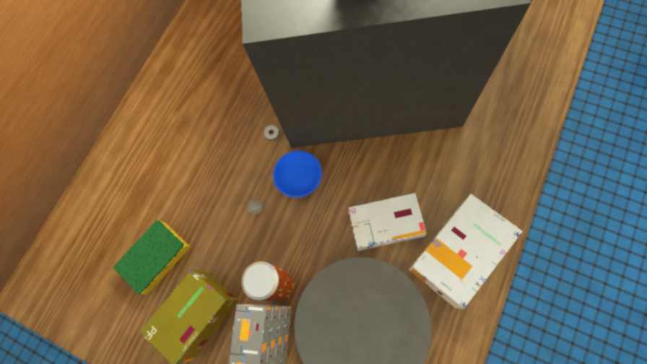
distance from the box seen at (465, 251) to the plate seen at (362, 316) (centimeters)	19.6
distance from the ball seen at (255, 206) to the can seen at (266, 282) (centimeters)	18.0
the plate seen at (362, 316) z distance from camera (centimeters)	66.1
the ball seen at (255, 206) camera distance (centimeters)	71.0
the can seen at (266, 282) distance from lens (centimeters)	56.4
